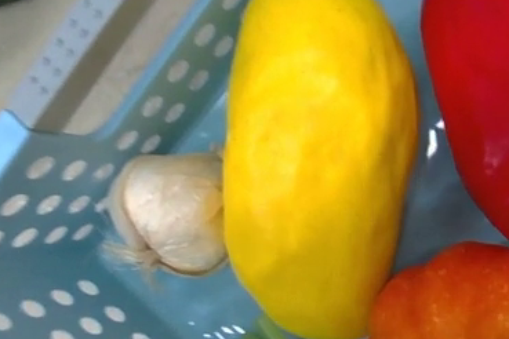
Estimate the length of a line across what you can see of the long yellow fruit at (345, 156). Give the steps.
True size ≈ 5.9 cm
Endpoints: (225, 148), (415, 161)
Size in pixels = √((415 − 225)² + (161 − 148)²) = 190 px
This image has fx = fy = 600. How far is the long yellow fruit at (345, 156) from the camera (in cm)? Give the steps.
Depth = focal length × true size / size in pixels = 600 × 5.9 / 190 = 18.6 cm
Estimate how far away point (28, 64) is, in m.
0.25
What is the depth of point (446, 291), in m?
0.17
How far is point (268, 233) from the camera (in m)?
0.18
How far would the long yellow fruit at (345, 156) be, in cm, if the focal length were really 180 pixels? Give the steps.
Depth = focal length × true size / size in pixels = 180 × 5.9 / 190 = 5.6 cm
